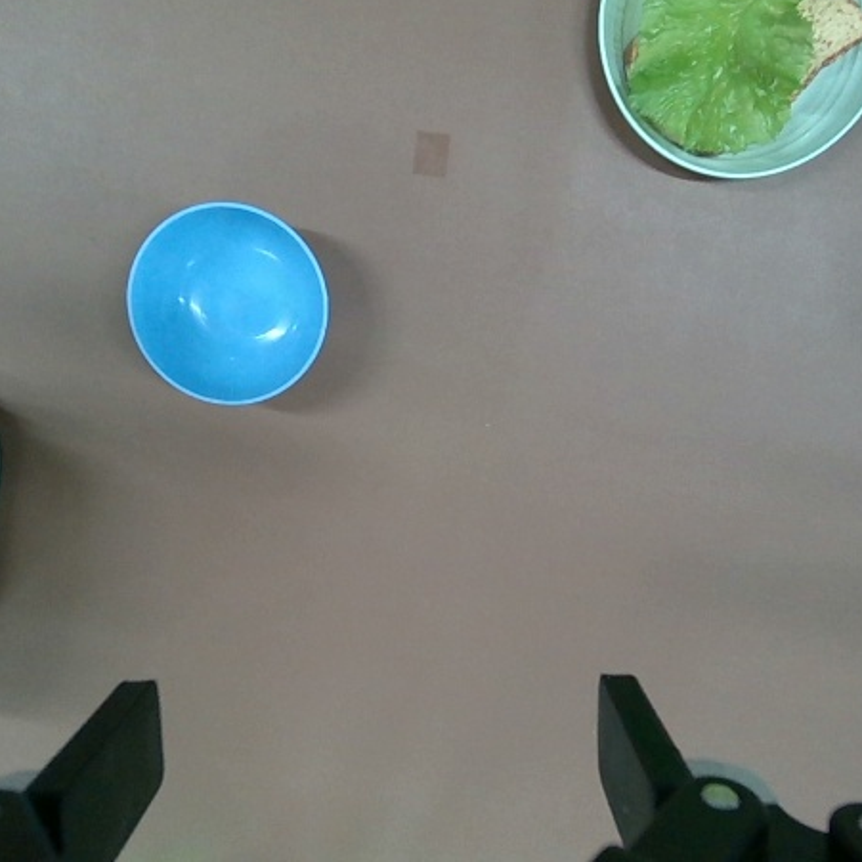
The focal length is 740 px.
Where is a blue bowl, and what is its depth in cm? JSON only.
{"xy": [226, 287], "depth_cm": 54.0}
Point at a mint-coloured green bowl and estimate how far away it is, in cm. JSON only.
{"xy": [834, 102], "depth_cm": 50.4}
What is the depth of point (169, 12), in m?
0.510
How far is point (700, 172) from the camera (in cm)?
52.7
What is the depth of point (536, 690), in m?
0.611
